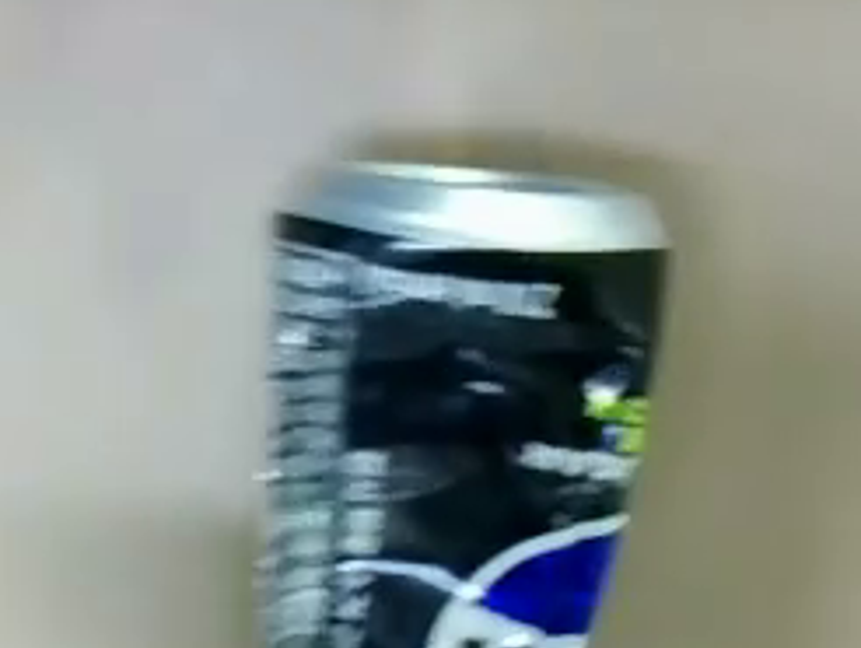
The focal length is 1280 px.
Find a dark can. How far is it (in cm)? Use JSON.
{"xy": [463, 313], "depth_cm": 14.7}
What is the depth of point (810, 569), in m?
0.190
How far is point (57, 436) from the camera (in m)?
0.211
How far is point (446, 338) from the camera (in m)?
0.148
